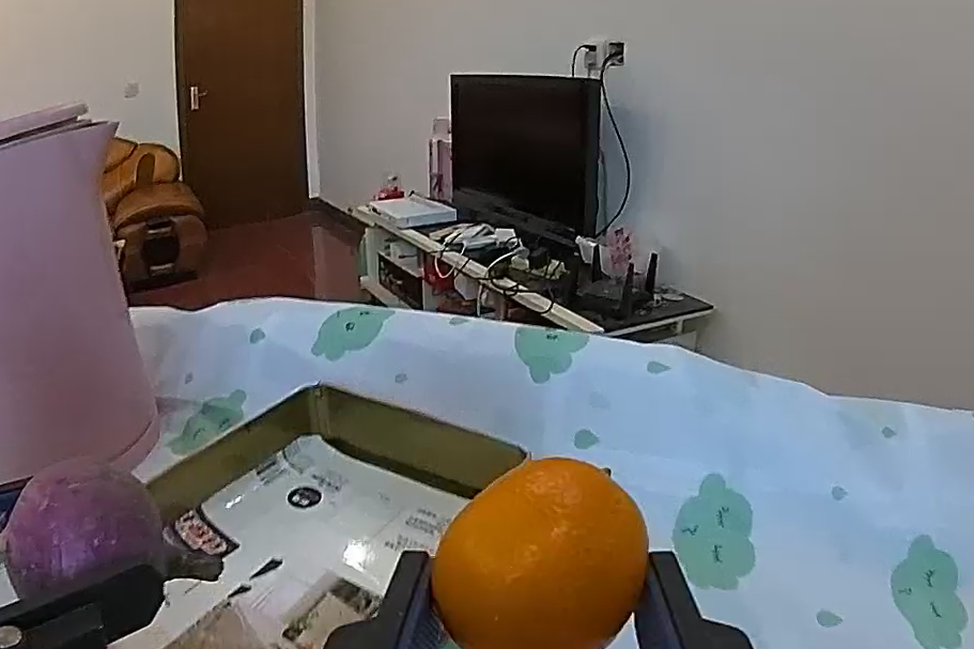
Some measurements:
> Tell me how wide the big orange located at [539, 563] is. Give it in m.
Roughly 0.038m
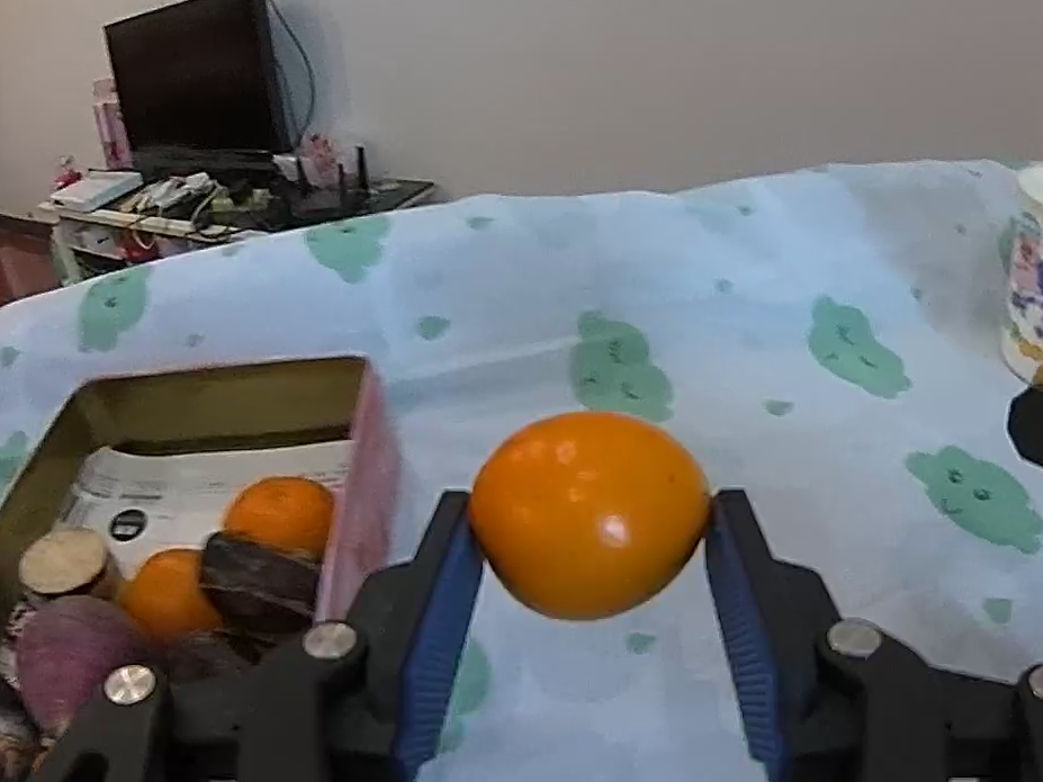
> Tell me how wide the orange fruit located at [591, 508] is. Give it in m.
Roughly 0.037m
